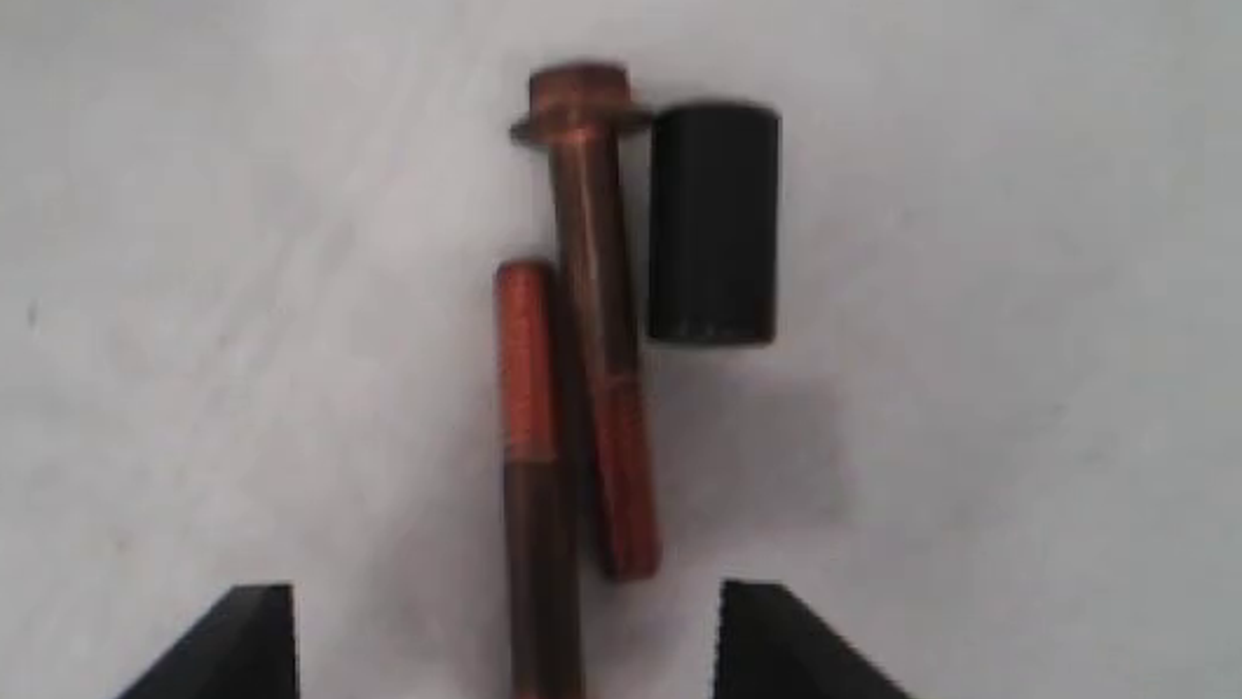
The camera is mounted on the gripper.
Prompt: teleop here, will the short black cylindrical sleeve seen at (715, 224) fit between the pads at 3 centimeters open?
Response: Yep.

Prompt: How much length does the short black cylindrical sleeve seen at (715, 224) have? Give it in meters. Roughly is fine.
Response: 0.03 meters.

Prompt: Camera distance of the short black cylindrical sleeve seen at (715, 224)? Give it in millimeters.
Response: 157 millimeters.

